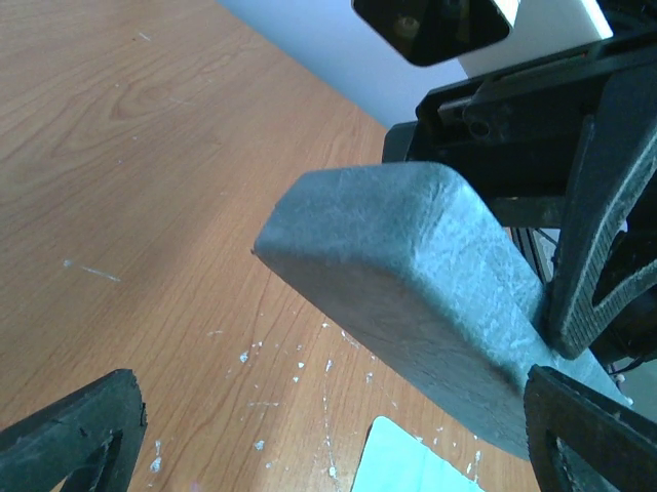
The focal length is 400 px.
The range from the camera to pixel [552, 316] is 10.4 centimeters.
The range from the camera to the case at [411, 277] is 7.9 centimeters.
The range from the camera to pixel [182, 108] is 39.6 centimeters.
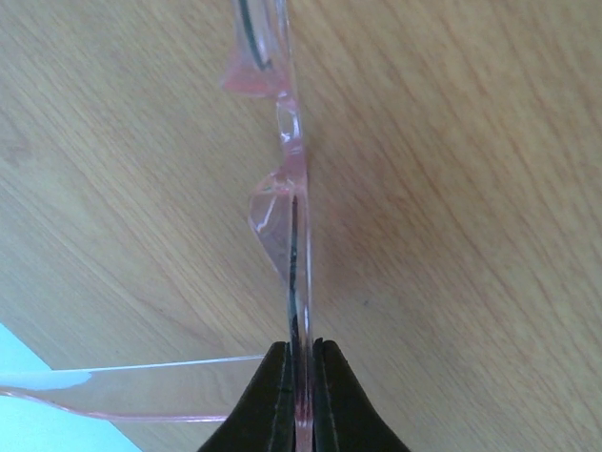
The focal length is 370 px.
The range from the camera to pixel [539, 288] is 8.5 centimeters.
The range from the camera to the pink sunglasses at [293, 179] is 9.6 centimeters.
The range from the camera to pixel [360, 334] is 11.8 centimeters.
